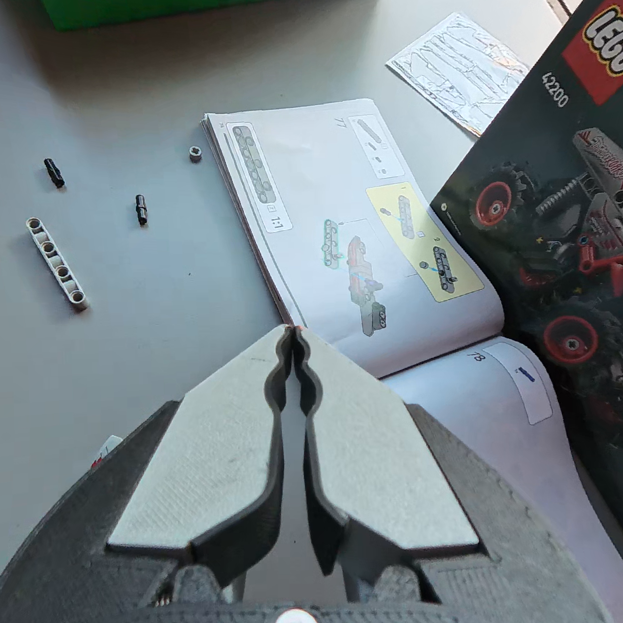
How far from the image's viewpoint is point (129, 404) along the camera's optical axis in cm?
18.5

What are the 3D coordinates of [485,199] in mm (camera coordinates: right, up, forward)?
(98, 60, 240)

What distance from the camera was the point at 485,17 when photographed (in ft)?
1.287

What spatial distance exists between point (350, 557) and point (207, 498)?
0.028 m

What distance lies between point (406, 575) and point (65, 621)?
0.049 metres

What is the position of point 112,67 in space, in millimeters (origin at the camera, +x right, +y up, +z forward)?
(-130, 154, 273)

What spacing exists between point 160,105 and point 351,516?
0.930ft

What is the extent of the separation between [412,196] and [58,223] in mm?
219

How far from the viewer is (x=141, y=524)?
2.41 inches

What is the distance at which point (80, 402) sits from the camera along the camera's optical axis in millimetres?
180

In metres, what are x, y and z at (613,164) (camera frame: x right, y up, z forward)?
(0.125, 0.058, 0.179)

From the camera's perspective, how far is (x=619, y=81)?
0.172m

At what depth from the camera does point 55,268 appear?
0.202 m

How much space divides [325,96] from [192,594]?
321 mm

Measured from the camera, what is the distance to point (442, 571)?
0.057 meters

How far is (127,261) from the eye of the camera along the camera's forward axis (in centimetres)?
21.8

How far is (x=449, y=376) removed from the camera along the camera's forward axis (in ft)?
0.715
